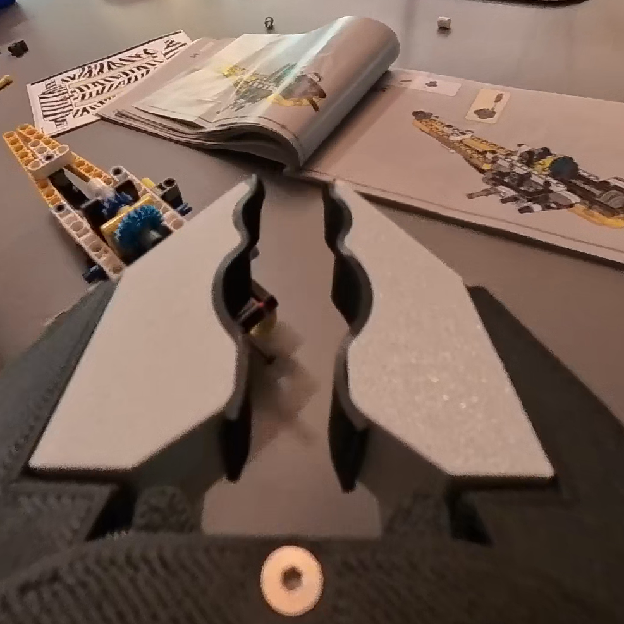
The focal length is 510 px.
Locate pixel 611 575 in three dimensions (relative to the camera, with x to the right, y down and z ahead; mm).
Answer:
(31, 27, 61)

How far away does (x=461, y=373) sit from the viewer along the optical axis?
0.263 feet

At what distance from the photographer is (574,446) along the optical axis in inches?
2.82

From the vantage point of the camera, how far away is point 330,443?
0.636 feet

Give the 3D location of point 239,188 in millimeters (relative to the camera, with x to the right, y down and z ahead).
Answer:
(-18, -31, 120)

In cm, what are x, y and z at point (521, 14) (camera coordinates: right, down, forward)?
(16.1, -23.2, 36.5)

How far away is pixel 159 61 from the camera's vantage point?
398 mm

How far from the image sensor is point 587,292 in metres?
0.222

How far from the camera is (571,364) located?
0.674 feet

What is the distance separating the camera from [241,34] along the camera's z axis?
0.407m

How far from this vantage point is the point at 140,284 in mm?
93

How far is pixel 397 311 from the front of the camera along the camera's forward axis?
0.090 metres
